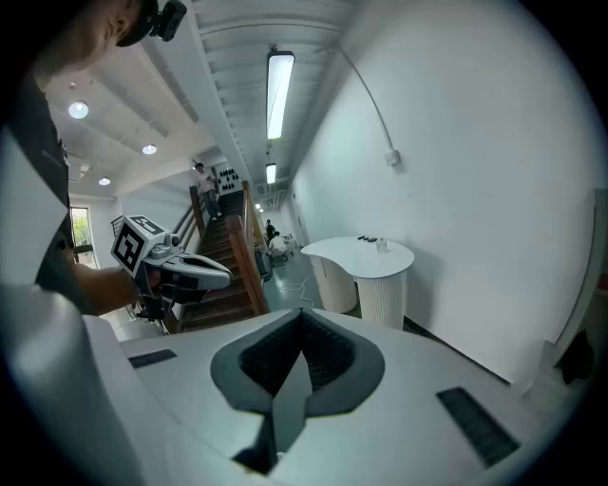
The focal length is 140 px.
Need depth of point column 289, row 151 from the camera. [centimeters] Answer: About 282.8 cm
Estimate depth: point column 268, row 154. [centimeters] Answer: About 271.2 cm
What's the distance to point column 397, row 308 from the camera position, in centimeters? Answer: About 70.9 cm
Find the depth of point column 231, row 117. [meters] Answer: About 1.400 m
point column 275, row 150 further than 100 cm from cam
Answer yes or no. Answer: Yes
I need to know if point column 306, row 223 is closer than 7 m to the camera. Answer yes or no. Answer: Yes
